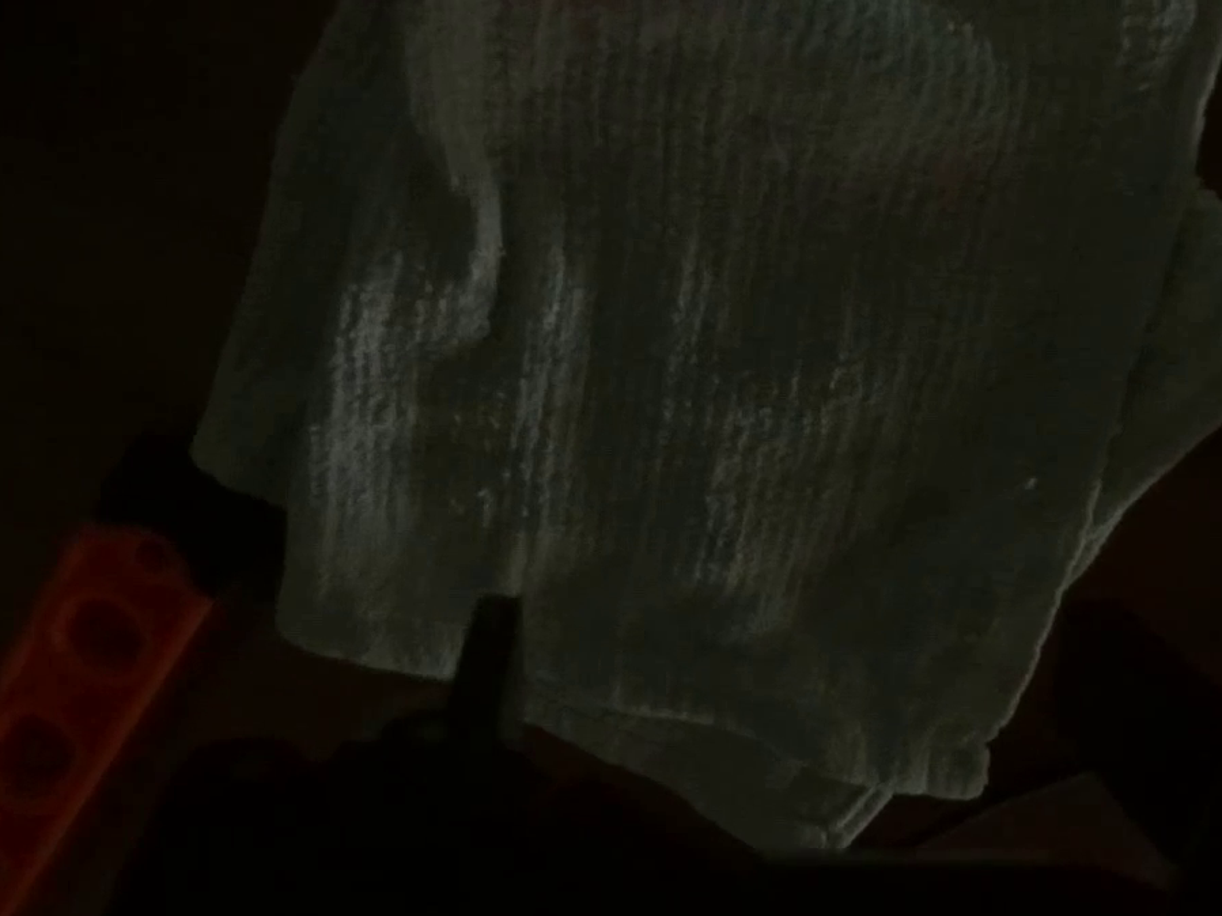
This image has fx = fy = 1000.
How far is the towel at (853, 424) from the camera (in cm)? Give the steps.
Actual size ≈ 25.0 cm
Opposite edges: (201, 424), (1217, 424)
Apparent size = 1217 - 201 = 1016 px
Distance from the camera = focal length * actual size / apparent size = 1000 * 25.0 / 1016 = 24.6 cm
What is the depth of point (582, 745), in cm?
30.1
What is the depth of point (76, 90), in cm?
24.0
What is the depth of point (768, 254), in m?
0.228
